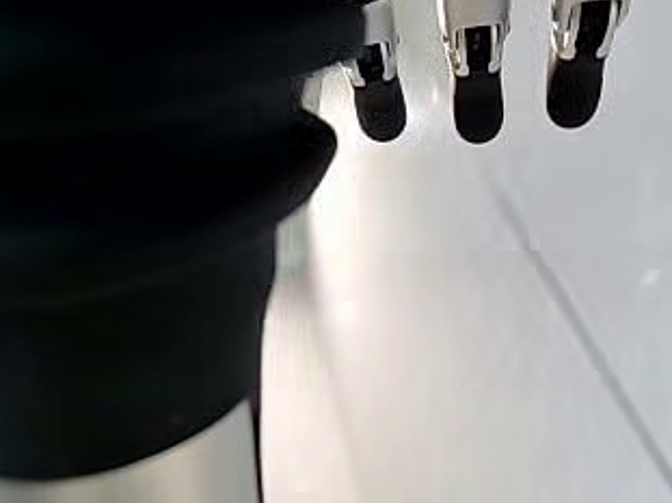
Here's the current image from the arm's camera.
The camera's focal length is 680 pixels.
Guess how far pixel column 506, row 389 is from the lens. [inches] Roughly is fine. The depth is 30 in.
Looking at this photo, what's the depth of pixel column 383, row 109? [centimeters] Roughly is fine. 19 cm, roughly.
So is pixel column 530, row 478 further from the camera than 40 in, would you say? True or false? False.
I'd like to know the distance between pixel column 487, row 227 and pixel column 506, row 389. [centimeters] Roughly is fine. Looks like 19 cm.
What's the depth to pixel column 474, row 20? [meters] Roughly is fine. I'd say 0.16 m.
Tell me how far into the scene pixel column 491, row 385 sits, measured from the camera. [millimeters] 807 mm.
